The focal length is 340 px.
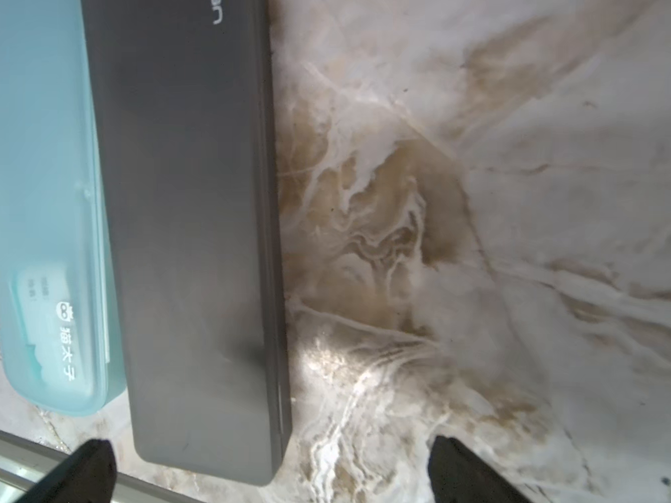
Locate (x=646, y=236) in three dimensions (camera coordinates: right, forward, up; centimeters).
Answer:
(9.5, 12.5, 0.4)

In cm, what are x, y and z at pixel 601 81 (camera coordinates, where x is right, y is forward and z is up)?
(7.9, 12.2, 4.8)

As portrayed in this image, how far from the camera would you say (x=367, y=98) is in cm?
13.1

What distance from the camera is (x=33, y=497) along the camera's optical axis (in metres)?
0.06

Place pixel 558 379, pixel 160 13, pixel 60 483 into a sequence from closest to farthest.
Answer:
1. pixel 60 483
2. pixel 160 13
3. pixel 558 379

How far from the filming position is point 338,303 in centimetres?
14.2

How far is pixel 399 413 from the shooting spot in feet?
0.47

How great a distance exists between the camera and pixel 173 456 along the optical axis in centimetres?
13.2

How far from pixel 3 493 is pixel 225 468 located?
0.686ft

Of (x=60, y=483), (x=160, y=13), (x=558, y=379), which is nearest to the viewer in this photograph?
(x=60, y=483)

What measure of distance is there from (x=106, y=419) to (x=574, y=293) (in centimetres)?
22.7

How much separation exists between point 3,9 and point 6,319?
0.14 m

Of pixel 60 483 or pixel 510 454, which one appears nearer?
pixel 60 483

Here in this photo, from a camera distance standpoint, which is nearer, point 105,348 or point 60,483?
point 60,483

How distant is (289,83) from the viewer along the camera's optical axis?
13.5cm

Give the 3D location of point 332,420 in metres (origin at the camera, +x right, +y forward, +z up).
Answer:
(-0.002, 0.148, -0.070)

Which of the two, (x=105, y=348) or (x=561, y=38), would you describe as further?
(x=105, y=348)

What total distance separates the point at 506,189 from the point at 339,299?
0.07 meters

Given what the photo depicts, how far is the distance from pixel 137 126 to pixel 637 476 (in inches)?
8.36

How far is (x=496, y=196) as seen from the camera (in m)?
0.13

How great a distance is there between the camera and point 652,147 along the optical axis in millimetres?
122

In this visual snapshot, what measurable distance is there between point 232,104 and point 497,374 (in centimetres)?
13.2

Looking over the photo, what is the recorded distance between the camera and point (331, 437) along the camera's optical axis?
0.489 feet
